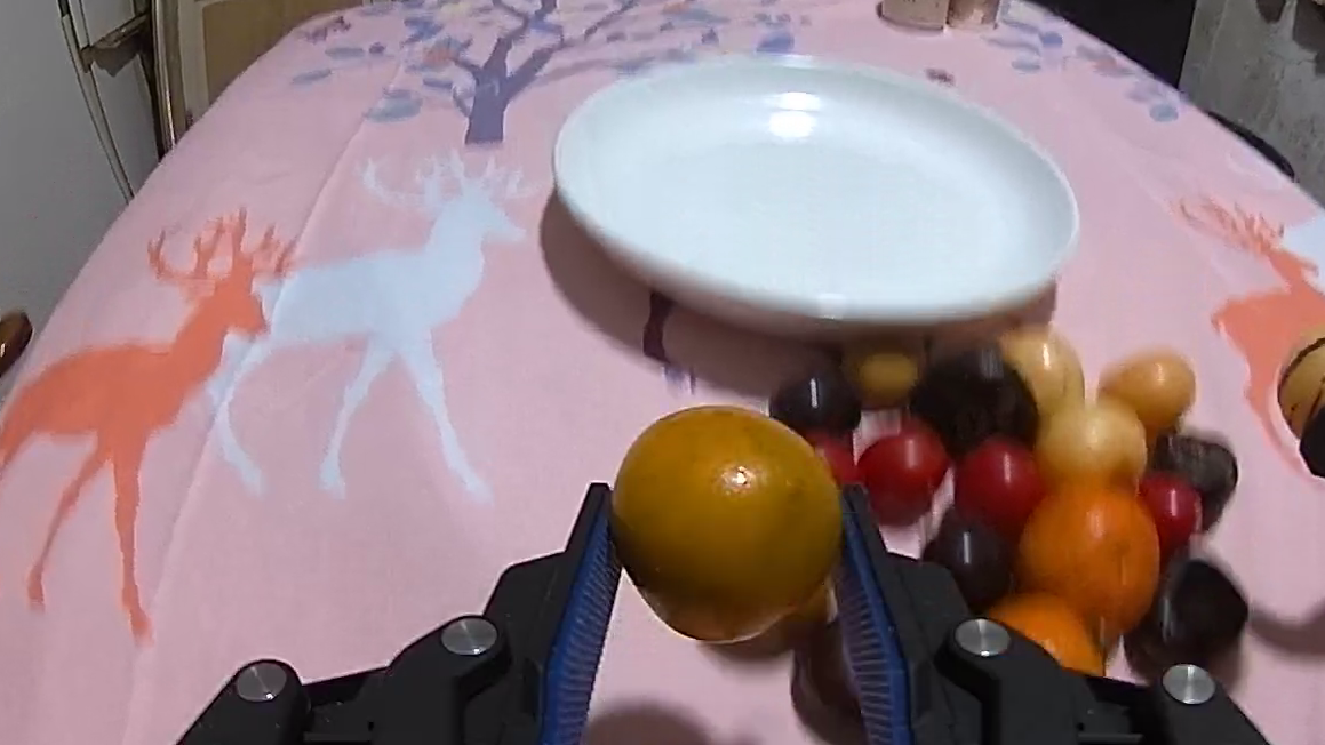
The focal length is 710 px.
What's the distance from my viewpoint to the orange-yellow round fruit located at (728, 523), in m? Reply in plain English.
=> The orange-yellow round fruit located at (728, 523) appears at a camera distance of 0.096 metres.
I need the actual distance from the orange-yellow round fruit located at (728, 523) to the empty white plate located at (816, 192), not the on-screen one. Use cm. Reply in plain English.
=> As the crow flies, the orange-yellow round fruit located at (728, 523) to the empty white plate located at (816, 192) is 28.2 centimetres.
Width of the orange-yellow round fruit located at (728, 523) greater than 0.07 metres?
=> No
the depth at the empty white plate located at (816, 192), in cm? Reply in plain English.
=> The estimated depth of the empty white plate located at (816, 192) from the camera is 35.6 centimetres.
